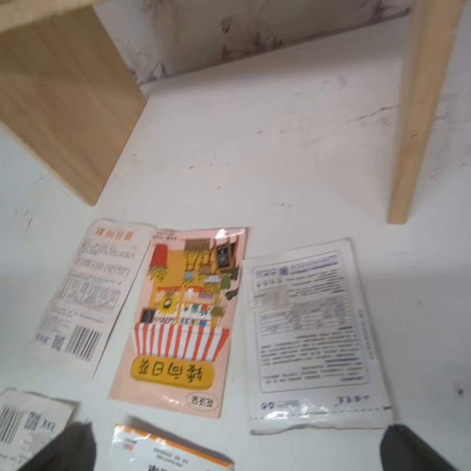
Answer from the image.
The lateral offset of the white seed bag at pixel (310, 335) from the gripper fingertips is 6.5 centimeters right.
Projected onto the approach axis, the distance from the fingertips to the white seed bag comes to 14.4 centimeters.
